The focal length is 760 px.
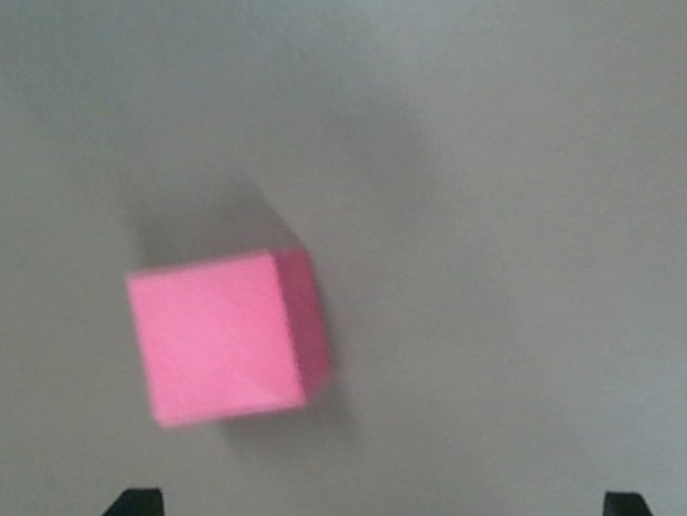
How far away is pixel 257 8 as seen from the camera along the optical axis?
13.60 inches

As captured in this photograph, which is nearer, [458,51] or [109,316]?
[458,51]

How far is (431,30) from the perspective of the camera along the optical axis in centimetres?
33.2

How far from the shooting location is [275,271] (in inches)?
11.52

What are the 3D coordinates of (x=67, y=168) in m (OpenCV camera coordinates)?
(-0.128, -0.042, 0.367)

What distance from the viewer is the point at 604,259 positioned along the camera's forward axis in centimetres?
32.5

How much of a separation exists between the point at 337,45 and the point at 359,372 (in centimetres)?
14.9

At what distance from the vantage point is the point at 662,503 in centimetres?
32.8

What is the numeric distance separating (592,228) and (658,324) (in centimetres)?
5.2

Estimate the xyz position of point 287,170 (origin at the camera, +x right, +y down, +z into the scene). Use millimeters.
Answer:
(-25, -40, 348)

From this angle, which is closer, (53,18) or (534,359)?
(534,359)

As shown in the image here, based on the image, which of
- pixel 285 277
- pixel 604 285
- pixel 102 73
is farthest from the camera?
pixel 102 73

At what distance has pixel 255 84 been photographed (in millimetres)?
348

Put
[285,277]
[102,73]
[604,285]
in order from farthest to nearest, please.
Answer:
[102,73], [604,285], [285,277]

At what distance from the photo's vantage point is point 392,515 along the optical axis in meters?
0.351

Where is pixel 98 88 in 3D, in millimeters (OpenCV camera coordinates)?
(-112, -78, 362)

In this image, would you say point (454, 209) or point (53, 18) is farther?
point (53, 18)

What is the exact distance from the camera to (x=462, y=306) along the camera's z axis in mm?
338

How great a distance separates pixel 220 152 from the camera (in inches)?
13.91

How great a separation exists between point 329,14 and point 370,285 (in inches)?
4.84

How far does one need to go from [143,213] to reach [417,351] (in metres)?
0.142

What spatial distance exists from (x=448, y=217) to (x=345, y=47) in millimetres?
89

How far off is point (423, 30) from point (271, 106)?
7.6cm
